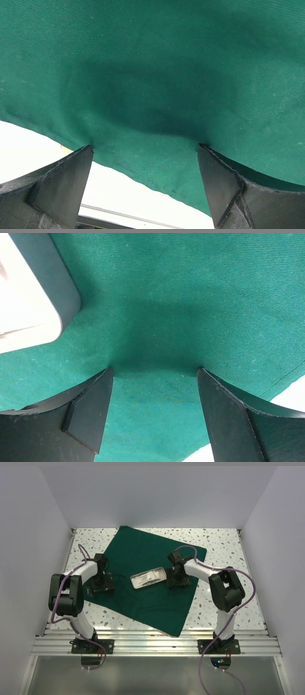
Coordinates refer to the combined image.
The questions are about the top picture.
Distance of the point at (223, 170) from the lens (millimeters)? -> roughly 95 mm
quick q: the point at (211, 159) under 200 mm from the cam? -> yes
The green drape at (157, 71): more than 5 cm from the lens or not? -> yes
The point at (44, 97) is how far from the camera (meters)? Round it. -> roughly 0.13 m
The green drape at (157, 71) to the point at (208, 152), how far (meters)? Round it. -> roughly 0.06 m
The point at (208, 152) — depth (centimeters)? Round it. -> roughly 12 cm
